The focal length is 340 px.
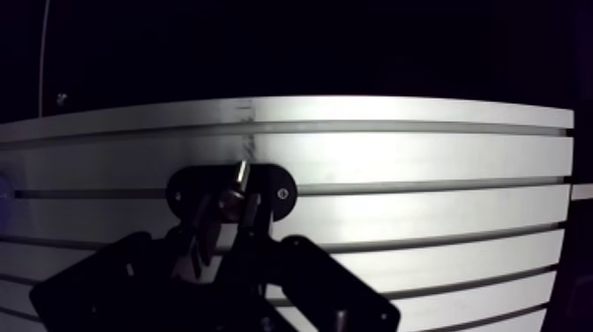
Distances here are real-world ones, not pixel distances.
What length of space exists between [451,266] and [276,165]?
0.18 m

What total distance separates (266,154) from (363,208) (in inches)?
3.50

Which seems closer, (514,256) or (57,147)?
(57,147)

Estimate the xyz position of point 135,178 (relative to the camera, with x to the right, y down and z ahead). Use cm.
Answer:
(-13.3, 0.3, 26.4)

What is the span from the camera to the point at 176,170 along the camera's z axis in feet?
0.87

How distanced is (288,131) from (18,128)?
27.5 cm

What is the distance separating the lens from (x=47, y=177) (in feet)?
0.86

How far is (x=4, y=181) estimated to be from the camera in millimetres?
255

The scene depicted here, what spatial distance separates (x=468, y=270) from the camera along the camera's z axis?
281 millimetres

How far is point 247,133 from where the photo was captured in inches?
10.28

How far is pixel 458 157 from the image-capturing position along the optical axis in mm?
265

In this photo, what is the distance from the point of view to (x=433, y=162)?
0.27 m

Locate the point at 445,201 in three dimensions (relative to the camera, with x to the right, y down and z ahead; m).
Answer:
(0.132, 0.023, 0.271)

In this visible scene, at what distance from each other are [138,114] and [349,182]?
0.597ft

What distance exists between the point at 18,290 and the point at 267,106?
35.5 centimetres

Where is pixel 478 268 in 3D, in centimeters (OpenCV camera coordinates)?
(17.9, 9.0, 28.2)

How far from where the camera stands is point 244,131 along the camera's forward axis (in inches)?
10.36

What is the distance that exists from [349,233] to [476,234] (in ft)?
0.42

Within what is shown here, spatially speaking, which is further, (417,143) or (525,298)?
(525,298)

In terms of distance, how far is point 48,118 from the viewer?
0.26m
